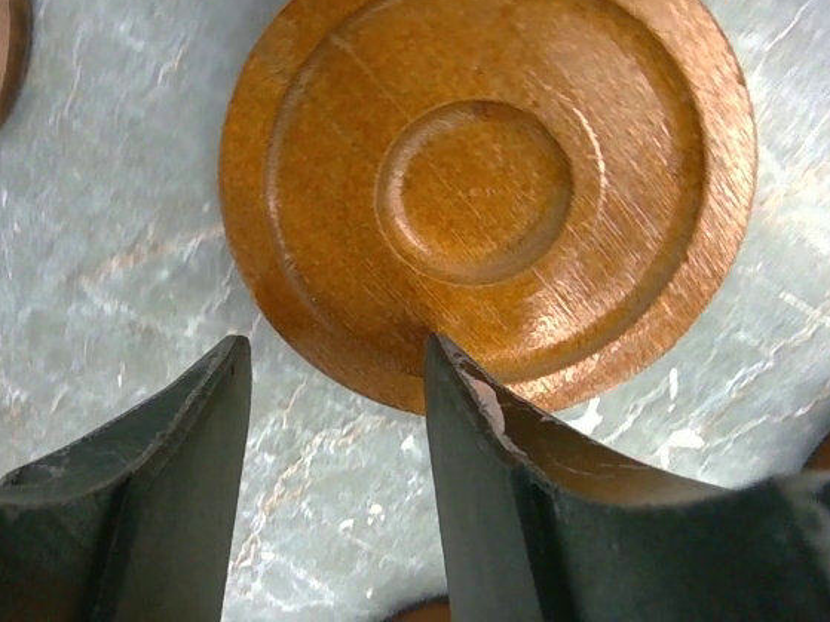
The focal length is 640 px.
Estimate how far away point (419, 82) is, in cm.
12.8
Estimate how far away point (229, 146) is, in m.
0.136
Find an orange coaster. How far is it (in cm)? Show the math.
Position in the image: (487, 161)
Edges: (220, 164), (754, 158)
Apparent size = sqrt((754 - 220)**2 + (164 - 158)**2) = 534 px
Real size ~ 10.7 cm
Distance = focal length * real size / apparent size = 640 * 10.7 / 534 = 12.8 cm
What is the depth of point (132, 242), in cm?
16.2
